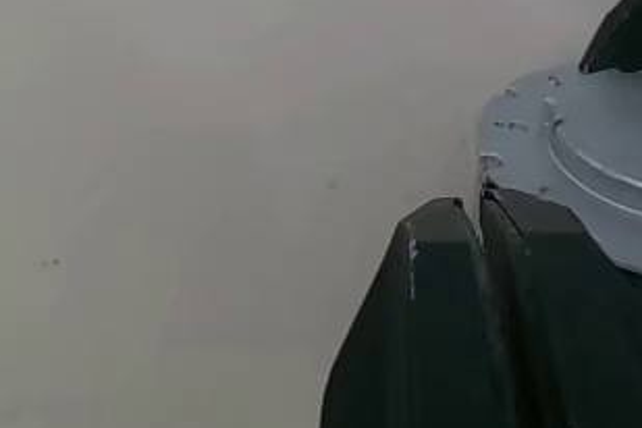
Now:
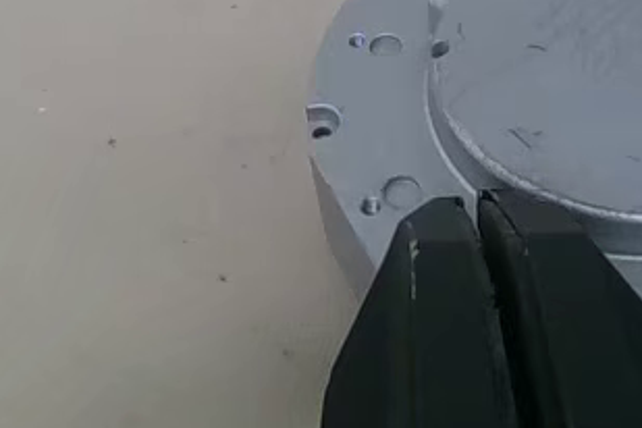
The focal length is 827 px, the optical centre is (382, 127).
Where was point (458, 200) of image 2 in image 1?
on the gripper
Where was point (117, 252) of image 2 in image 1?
[311, 252]
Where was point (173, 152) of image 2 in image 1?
[346, 195]
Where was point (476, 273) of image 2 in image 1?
on the gripper
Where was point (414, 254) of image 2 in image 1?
on the gripper
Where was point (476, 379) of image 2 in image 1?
on the gripper
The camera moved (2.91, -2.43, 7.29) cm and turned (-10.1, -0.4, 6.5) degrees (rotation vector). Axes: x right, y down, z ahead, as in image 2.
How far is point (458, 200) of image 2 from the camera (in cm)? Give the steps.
Match in image 1: it moves with the camera, so can't triangulate
Depth ≈ 10.3 cm
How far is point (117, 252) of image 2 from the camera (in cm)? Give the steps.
Match in image 1: (311, 252)
Lens distortion: small
With the camera's turn undone = (311, 252) rotated by (10.1, 0.4, -6.5) degrees = (324, 112)
Parallax in x = 324 - 117 = 207 px
Pixels from centre = 324 - 382 = -58 px
Depth = (focal length · move right - pixels from centre · move ahead) / parallax = (827 · 2.91 - (-58) · 7.29) / 207 = (2406.57 - (-422.82)) / 207 = 2829.39 / 207 = 13.7 cm
